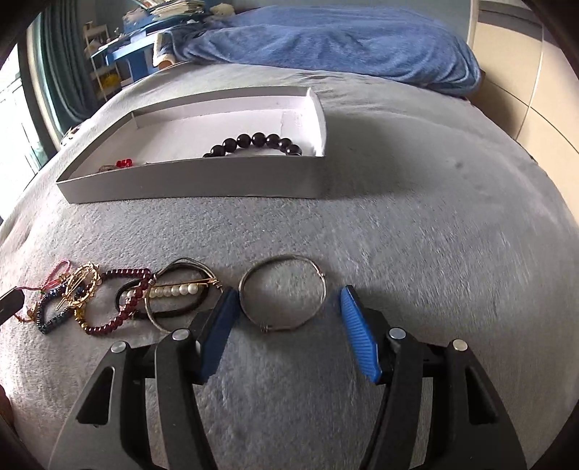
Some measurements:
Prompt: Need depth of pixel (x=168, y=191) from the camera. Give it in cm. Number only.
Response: 15.9

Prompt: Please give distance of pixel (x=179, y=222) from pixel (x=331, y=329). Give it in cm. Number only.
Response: 12.4

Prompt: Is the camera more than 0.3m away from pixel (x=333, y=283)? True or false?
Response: False.

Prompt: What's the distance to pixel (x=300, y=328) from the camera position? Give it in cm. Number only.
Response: 10.5

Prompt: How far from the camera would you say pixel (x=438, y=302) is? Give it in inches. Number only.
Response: 4.3

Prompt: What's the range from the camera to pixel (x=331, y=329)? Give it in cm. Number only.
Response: 10.5

